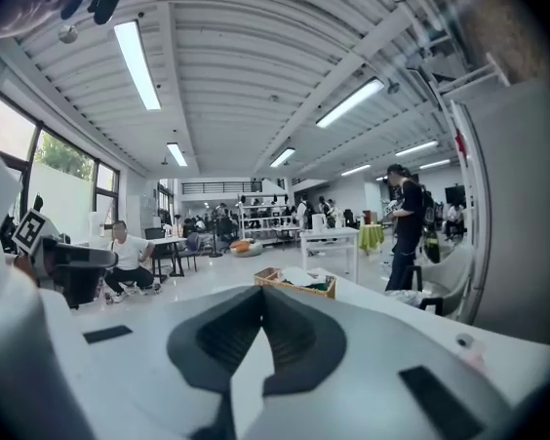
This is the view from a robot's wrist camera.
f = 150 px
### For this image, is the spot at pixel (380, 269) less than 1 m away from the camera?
No

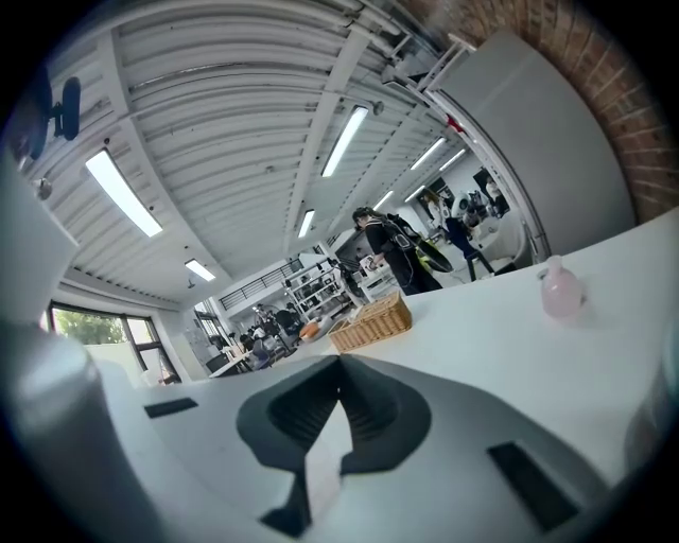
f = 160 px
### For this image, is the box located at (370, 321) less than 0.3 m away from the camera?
No

